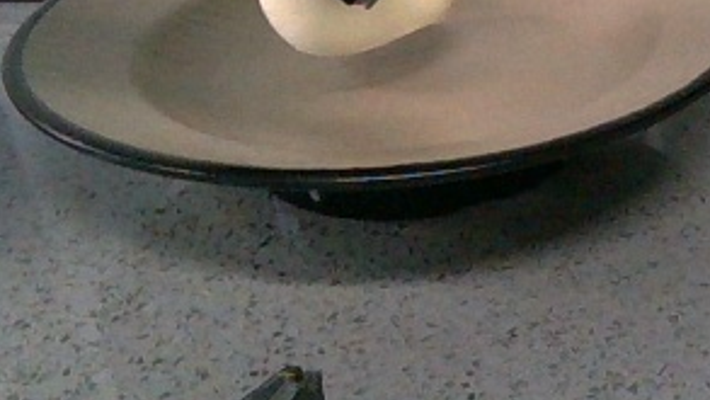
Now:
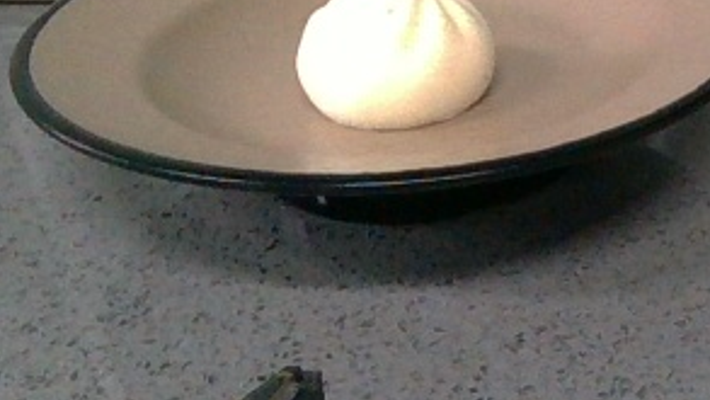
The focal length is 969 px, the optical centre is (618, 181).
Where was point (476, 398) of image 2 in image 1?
[468, 393]
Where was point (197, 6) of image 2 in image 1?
[191, 2]
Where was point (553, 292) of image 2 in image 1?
[546, 287]
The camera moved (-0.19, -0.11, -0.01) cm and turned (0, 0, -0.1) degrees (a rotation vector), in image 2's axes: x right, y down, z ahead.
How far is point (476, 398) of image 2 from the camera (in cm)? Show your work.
Match in image 1: (468, 393)
Lens distortion: small
With the camera's turn undone = (468, 393) rotated by (0, 0, 0.1) degrees = (468, 393)
Disparity in x = 468 - 476 = -8 px, too small to triangulate
Depth ≈ 22.1 cm
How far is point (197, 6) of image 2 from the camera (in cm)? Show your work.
Match in image 1: (191, 2)
Lens distortion: small
With the camera's turn undone = (191, 2) rotated by (0, 0, 0.1) degrees = (191, 1)
Disparity in x = 191 - 197 = -6 px, too small to triangulate
Depth ≈ 33.3 cm
